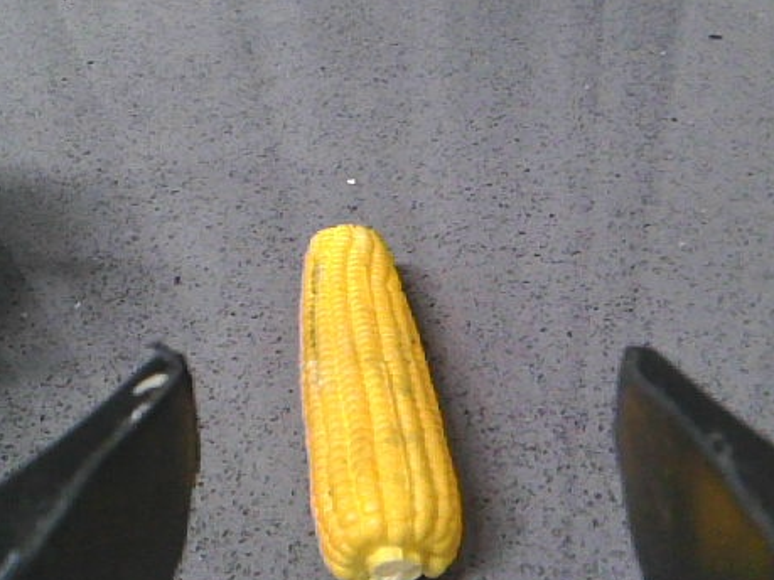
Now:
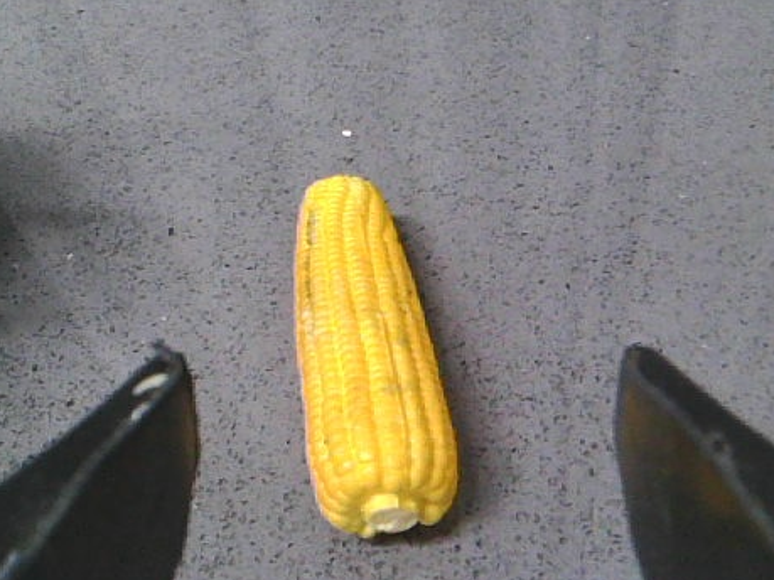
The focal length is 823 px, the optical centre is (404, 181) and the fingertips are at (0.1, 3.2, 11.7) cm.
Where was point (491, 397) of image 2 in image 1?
[494, 446]
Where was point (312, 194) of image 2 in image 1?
[317, 243]
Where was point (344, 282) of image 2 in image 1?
[349, 331]
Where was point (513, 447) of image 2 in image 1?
[516, 498]
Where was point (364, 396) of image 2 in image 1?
[368, 447]
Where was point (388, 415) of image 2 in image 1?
[392, 466]
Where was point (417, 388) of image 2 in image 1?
[420, 439]
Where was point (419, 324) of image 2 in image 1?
[422, 373]
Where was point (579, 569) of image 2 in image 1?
out of view
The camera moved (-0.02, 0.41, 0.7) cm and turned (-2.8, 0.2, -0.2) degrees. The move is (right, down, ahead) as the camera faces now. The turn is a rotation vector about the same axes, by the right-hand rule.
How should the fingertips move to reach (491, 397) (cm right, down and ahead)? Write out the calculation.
Match in image 1: (494, 446)
Lens distortion: small
Without the rotation = (494, 446) rotated by (2.8, -0.2, 0.2) degrees = (489, 402)
Parallax in y = 402 - 397 = 5 px, too small to triangulate
Depth ≈ 32.6 cm
Right of the camera = (x - centre x) * depth / focal length = (491 - 404) * 32.6 / 823 = 3.4 cm
Down from the camera = (y - centre y) * depth / focal length = (397 - 181) * 32.6 / 823 = 8.6 cm
Offset = (right, down, depth) - fingertips = (3.4, 8.6, 32.6) - (0.1, 3.2, 11.7) = (3.3, 5.4, 20.9) cm
Between the fingers? no
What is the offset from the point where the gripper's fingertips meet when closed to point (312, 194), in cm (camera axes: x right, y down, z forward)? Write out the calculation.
Match in image 1: (317, 243)
Lens distortion: small
Without the rotation = (317, 243) rotated by (2.8, -0.2, 0.2) degrees = (314, 202)
Parallax in y = 202 - 194 = 8 px, too small to triangulate
Depth ≈ 36.2 cm
Right of the camera = (x - centre x) * depth / focal length = (312 - 404) * 36.2 / 823 = -4.0 cm
Down from the camera = (y - centre y) * depth / focal length = (194 - 181) * 36.2 / 823 = 0.6 cm
Offset = (right, down, depth) - fingertips = (-4.0, 0.6, 36.2) - (0.1, 3.2, 11.7) = (-4.1, -2.6, 24.5) cm
Between the fingers? no
